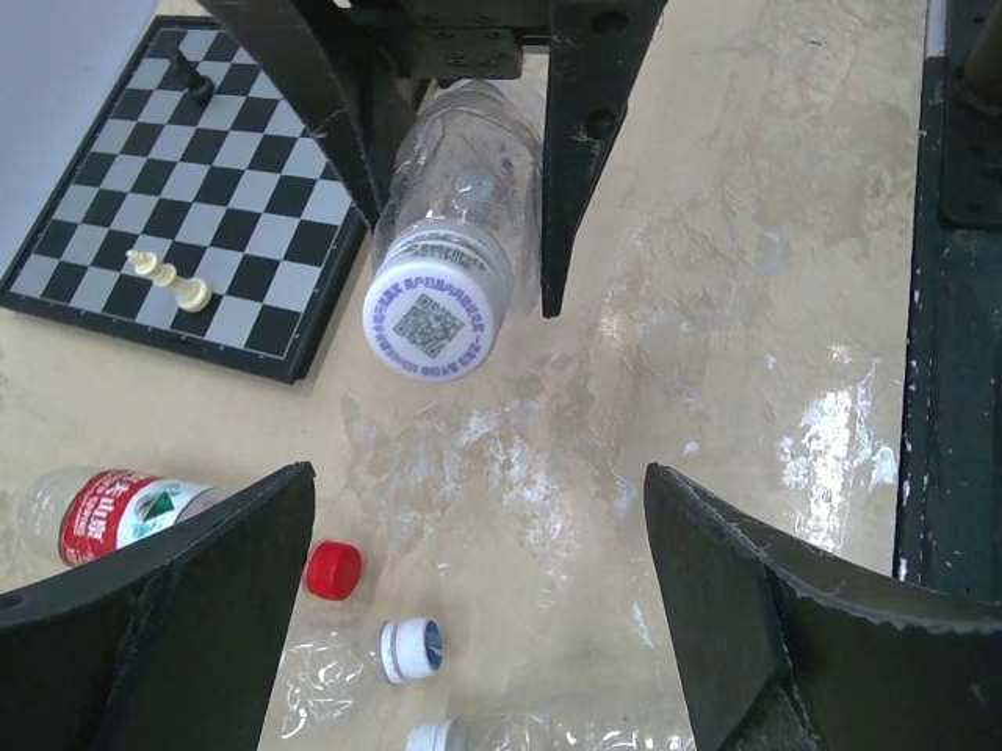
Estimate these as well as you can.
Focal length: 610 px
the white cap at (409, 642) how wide 32 mm
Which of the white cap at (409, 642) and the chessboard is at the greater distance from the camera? The chessboard
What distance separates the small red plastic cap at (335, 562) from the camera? 338 mm
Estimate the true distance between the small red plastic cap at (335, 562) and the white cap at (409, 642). 62 mm
